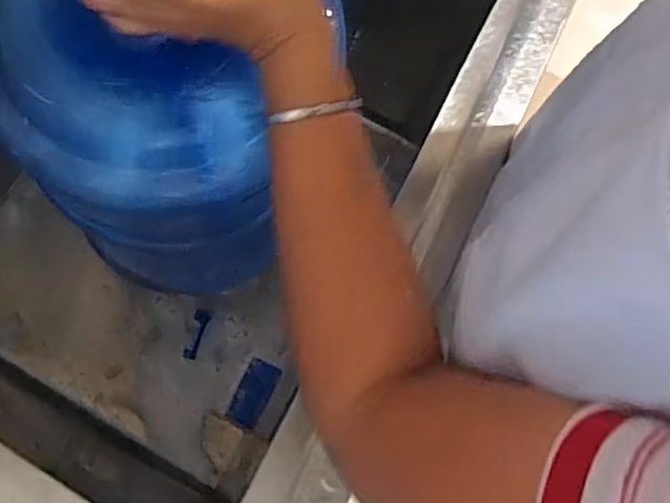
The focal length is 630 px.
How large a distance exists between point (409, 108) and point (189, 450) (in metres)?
0.528

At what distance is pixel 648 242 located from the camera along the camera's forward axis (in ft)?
0.569

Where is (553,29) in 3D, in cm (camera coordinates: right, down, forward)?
(18.3, -18.9, 53.9)

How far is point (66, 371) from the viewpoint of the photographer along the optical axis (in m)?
0.747

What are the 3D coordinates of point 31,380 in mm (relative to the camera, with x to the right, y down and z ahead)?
(-354, 150, 721)

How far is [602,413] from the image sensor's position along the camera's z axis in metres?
0.226

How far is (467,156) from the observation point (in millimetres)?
511

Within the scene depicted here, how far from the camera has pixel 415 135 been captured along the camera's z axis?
889 mm

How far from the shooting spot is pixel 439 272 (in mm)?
471

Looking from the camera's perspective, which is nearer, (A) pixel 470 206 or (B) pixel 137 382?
(A) pixel 470 206

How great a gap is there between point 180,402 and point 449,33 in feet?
1.968

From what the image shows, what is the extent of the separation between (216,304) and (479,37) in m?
0.449

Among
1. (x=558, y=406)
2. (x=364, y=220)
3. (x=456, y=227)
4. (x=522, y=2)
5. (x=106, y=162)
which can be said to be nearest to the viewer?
(x=558, y=406)

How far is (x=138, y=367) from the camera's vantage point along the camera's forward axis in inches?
30.49

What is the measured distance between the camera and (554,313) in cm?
22.9

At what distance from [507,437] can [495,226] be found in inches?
3.86

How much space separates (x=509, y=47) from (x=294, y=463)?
1.206 feet

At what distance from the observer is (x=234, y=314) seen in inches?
31.24

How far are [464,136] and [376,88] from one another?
1.275ft

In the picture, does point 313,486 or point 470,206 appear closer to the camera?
point 313,486

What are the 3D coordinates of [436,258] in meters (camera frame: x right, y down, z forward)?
(0.073, 0.004, 0.479)

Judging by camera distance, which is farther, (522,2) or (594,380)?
(522,2)

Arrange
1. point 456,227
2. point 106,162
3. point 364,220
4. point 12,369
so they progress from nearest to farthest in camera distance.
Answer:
point 364,220 → point 106,162 → point 456,227 → point 12,369
